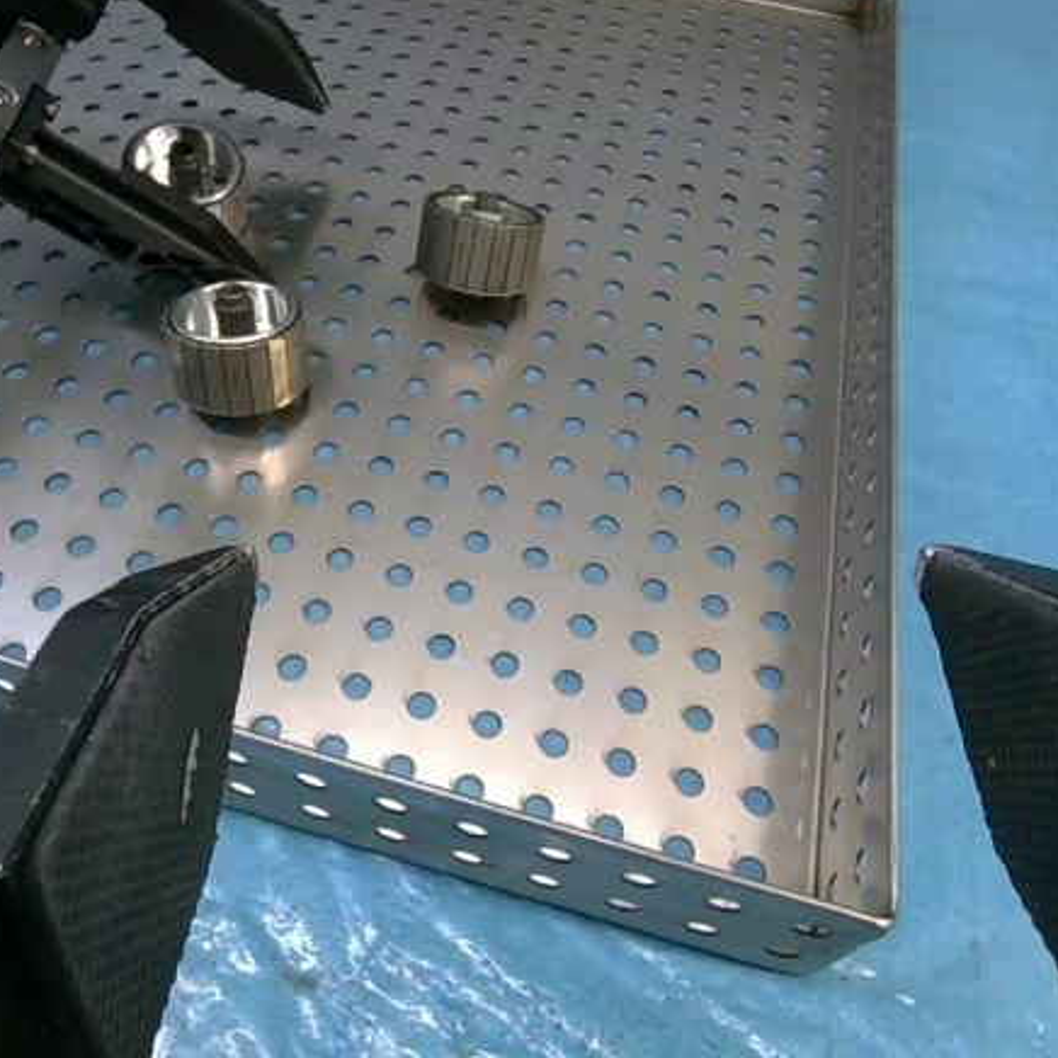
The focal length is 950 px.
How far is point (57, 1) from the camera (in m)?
0.228
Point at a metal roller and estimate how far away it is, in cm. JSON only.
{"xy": [479, 239], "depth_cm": 25.2}
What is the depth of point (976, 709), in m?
0.091
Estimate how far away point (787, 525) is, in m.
0.237
